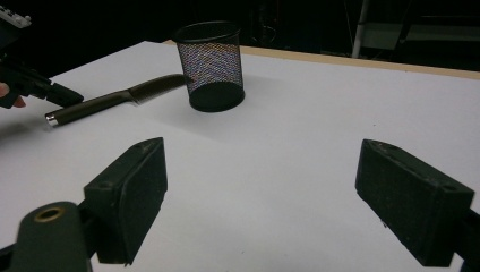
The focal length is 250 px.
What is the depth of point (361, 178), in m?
0.092
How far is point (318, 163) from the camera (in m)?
0.244
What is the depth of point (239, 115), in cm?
32.7
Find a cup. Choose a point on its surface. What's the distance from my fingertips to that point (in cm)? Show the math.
Where the fingertips would meet: pixel (259, 149), depth ≈ 11.2 cm
Cup: pixel (205, 40), depth ≈ 27.6 cm
Ahead = object depth - fingertip depth = 27.6 - 11.2 = 16.4 cm
Right of the fingertips ≈ -4.7 cm
Down from the fingertips ≈ -11.4 cm
Distance = sqrt(ahead^2 + right^2 + down^2) = sqrt(16.4^2 + (-4.7)^2 + (-11.4)^2) = 20.5 cm
